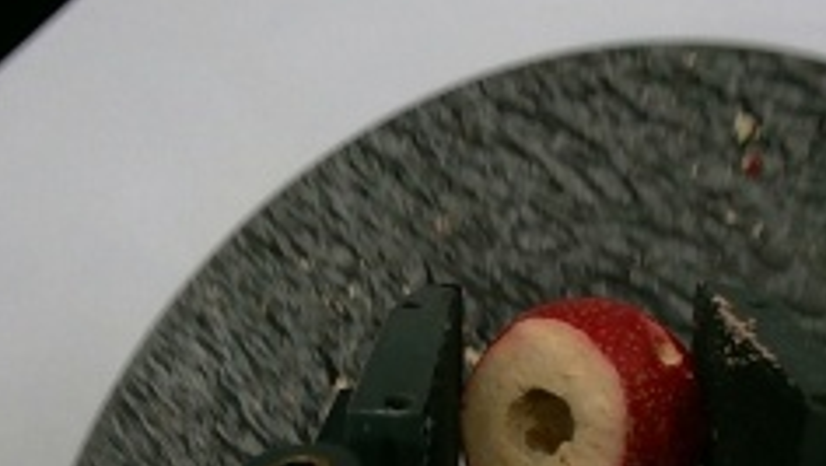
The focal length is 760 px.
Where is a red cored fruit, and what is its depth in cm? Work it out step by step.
Pixel: (582, 415)
Edge pixels: (463, 441), (697, 399)
Size in the image = sqrt((697 - 463)**2 + (441 - 399)**2) = 238 px
Actual size ~ 2.9 cm
Distance from the camera = focal length * actual size / size in the image = 760 * 2.9 / 238 = 9.3 cm
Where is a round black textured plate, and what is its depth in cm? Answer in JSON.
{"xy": [568, 180], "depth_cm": 17.8}
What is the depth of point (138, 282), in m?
0.250
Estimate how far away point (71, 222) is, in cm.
28.8
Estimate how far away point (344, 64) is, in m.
0.278
